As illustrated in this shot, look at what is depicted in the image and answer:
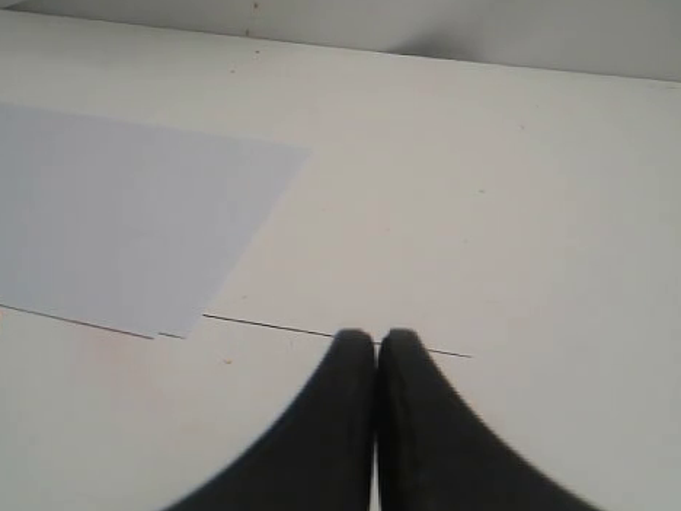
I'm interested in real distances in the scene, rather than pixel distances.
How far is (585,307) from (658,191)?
0.493 ft

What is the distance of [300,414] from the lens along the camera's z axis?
8.8 cm

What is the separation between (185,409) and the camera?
0.34 meters

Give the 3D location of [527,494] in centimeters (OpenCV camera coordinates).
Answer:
(1.8, 2.3, 6.9)

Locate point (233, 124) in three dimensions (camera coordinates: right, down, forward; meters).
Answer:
(-0.086, -0.105, 0.573)

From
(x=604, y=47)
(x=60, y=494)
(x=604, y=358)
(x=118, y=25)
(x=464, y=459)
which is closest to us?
(x=464, y=459)

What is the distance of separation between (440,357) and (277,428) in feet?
0.95

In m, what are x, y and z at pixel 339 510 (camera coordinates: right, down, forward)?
(0.000, 0.023, 0.065)

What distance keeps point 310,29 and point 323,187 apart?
10.77 inches

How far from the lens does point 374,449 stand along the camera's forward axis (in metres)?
0.10

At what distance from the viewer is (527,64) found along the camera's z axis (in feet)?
2.22

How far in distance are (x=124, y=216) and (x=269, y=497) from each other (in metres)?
0.42

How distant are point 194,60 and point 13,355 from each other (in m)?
0.39

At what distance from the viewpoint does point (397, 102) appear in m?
0.61

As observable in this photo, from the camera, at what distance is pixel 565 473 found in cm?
31.3

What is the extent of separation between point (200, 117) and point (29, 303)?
0.770 ft

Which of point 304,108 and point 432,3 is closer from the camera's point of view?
point 304,108

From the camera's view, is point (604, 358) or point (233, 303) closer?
point (604, 358)

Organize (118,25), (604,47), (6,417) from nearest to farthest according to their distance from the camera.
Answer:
(6,417) → (604,47) → (118,25)

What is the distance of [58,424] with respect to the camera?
0.33 meters

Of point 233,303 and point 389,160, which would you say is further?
point 389,160

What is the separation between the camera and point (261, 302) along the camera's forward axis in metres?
0.40

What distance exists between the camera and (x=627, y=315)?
1.297 feet
